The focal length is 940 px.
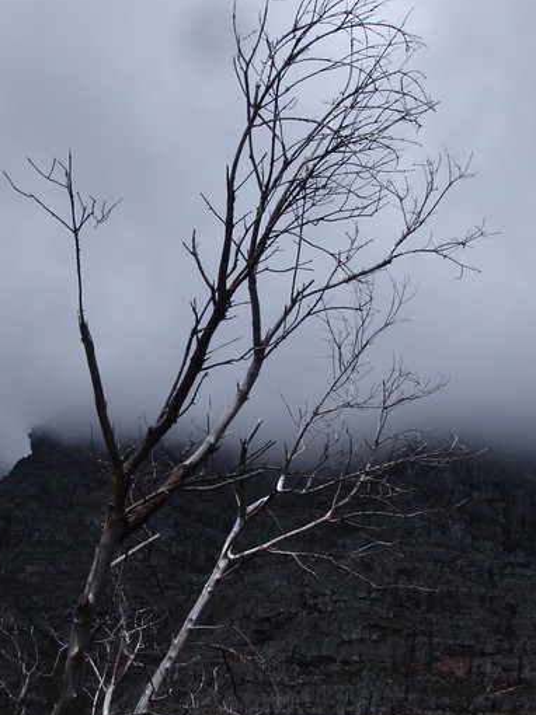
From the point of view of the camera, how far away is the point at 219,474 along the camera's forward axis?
173 inches

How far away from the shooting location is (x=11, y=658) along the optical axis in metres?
8.03

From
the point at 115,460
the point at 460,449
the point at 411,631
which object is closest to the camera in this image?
the point at 115,460

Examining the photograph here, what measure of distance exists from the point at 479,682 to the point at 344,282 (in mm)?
64290

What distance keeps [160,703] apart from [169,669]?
2.03 ft

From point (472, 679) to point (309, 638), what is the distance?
37.4ft

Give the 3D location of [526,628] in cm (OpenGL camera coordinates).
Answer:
(1899, -2016, -6996)

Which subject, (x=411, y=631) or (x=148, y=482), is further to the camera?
(x=411, y=631)

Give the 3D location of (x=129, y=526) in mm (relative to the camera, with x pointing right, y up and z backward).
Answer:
(-574, -708, -3840)

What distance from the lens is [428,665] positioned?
65377 millimetres

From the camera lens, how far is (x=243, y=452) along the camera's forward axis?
15.8 ft

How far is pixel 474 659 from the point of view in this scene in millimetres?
66589

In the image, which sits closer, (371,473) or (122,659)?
(371,473)

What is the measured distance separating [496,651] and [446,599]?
7836mm

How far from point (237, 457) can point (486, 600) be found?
72.6 metres

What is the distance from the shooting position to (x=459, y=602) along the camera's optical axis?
73738 mm

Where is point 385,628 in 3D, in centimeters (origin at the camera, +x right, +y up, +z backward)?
(855, -2012, -6920)

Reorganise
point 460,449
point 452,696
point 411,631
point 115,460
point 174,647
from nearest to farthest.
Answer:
1. point 115,460
2. point 174,647
3. point 460,449
4. point 452,696
5. point 411,631

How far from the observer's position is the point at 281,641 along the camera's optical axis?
67.3 meters

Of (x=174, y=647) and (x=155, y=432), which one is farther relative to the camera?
(x=174, y=647)

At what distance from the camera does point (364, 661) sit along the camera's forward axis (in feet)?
214

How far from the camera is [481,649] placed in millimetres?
67392

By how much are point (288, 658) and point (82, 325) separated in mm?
61539
